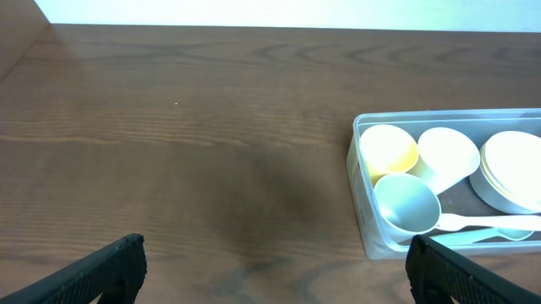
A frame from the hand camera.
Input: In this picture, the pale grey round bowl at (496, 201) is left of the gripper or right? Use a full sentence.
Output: The pale grey round bowl at (496, 201) is positioned to the gripper's right.
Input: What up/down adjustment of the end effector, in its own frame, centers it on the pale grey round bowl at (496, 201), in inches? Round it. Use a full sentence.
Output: For the arm to point straight at the pale grey round bowl at (496, 201), its up/down shift in the end effector's frame is 6 inches down.
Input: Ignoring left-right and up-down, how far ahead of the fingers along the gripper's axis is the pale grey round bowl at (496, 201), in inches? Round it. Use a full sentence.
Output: The pale grey round bowl at (496, 201) lies ahead of the gripper tips, along the gripper axis, by 10 inches.
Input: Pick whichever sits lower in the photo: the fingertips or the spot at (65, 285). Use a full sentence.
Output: The spot at (65, 285) is lower in the photo.
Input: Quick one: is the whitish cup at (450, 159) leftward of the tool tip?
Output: No
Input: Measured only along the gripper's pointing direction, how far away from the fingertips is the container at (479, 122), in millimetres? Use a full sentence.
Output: Measured along the approach axis, the fingertips are short of the container at (479, 122) by 306 millimetres.
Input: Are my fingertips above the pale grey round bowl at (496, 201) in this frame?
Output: No.
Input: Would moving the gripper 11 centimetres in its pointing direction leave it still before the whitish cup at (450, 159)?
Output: Yes
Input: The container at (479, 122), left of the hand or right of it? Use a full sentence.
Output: To line up with the container at (479, 122), the gripper must shift right.
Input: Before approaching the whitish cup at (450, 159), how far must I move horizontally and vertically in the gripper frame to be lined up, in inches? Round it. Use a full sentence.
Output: To line the gripper up with the whitish cup at (450, 159) in its own frame, it should move 9 inches right and 4 inches down.
